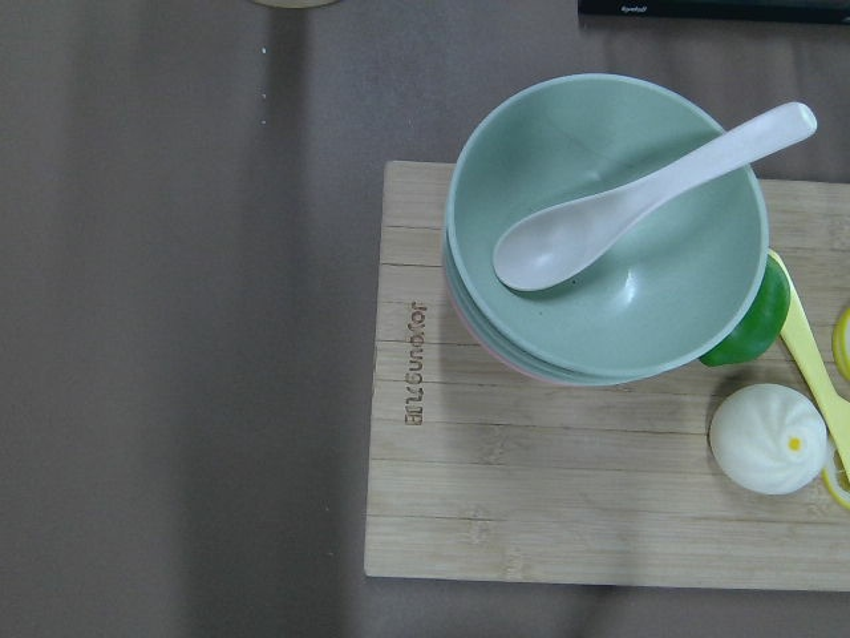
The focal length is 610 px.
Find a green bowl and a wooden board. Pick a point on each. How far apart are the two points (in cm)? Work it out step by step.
Green bowl: at (678, 282), depth ~ 29.3 cm
Wooden board: at (521, 479), depth ~ 35.0 cm
Difference in the image plane ~ 12.7 cm
Depth difference = 35.0 - 29.3 = 5.7 cm
Total distance = sqrt(difference in the image plane**2 + depth difference**2) = sqrt(12.7**2 + 5.7**2) = 13.9 cm
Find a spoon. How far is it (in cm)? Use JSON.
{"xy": [555, 242], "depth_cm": 29.8}
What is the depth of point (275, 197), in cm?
37.5
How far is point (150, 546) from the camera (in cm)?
34.8
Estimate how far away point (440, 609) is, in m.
0.348
